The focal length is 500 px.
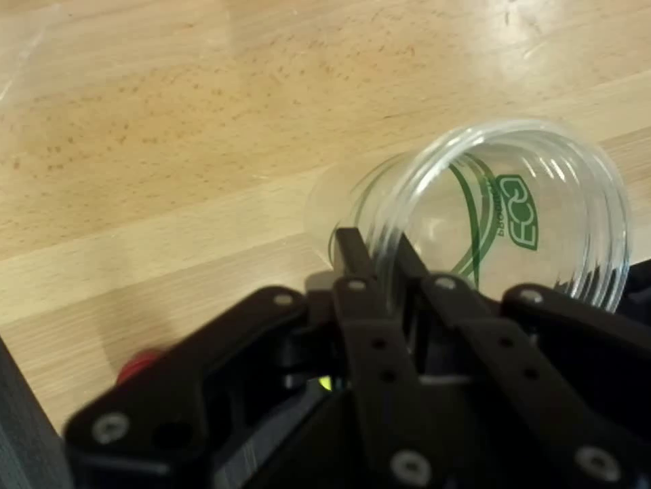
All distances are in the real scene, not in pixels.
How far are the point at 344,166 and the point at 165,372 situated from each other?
264mm

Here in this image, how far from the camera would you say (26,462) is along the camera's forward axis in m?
1.36

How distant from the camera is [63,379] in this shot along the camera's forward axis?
33.9 centimetres

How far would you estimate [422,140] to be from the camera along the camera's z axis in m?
0.35

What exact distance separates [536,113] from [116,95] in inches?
11.18

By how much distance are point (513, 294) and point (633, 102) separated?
340mm

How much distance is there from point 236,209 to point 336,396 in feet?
0.82

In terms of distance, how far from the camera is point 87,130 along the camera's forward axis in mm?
284

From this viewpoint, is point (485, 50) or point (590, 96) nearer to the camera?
point (485, 50)

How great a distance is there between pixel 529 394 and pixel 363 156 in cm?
27.1

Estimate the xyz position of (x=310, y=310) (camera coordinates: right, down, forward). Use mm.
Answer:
(-4, 16, 123)

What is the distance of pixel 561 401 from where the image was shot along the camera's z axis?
0.08 metres

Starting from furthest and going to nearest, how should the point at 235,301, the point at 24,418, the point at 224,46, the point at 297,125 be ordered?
the point at 24,418, the point at 235,301, the point at 297,125, the point at 224,46

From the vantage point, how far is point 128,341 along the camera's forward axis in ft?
1.12

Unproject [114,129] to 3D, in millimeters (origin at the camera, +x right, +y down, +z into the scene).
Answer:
(-125, -68, 288)

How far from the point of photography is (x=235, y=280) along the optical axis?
1.145ft

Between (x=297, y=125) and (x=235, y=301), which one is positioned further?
(x=235, y=301)

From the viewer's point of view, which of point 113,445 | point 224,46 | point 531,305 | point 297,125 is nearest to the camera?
point 113,445

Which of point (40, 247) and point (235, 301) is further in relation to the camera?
point (235, 301)

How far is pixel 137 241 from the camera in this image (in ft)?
1.04

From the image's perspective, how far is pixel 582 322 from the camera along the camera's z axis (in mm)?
115

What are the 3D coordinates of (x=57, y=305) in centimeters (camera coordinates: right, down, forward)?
(-17.7, 4.1, 31.8)

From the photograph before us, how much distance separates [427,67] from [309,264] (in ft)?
0.51
